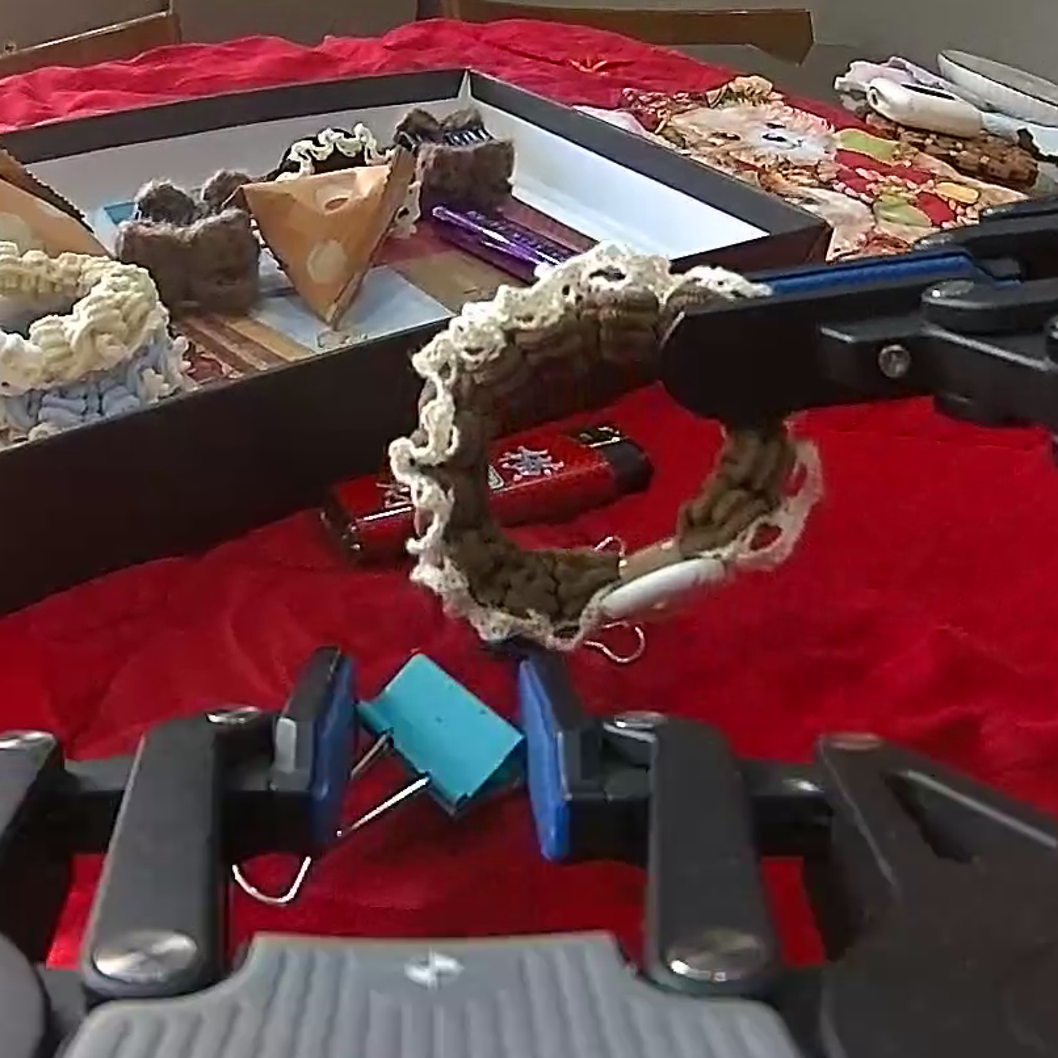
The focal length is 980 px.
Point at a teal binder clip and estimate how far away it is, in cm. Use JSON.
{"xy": [441, 743], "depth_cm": 15.0}
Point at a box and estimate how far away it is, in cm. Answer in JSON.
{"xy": [317, 444], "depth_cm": 22.4}
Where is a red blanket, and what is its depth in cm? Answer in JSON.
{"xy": [973, 655], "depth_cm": 19.7}
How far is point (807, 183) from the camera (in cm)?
48.2
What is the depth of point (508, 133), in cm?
44.2
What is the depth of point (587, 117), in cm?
40.3
